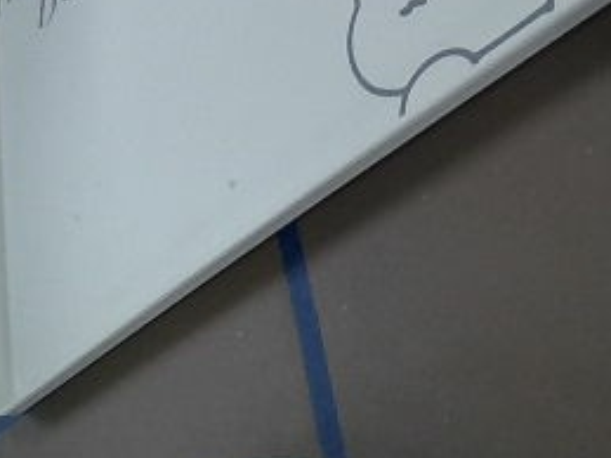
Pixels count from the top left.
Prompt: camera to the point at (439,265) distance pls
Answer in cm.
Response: 29.8cm.

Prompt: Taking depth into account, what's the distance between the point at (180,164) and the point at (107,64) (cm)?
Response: 8.2cm.

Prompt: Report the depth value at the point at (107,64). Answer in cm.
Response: 46.0cm.

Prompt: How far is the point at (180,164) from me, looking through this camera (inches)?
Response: 15.9in.

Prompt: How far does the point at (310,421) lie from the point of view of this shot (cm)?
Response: 32.8cm.

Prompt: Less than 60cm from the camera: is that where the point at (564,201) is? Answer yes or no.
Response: Yes.

